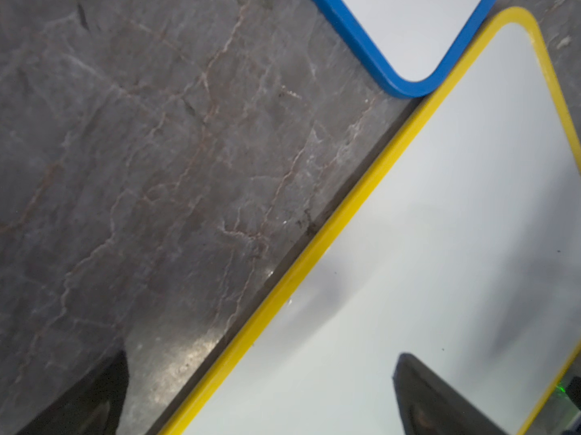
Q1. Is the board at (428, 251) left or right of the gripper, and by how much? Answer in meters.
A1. 0.082 m right

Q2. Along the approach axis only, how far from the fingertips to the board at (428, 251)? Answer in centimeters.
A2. 4.4 cm

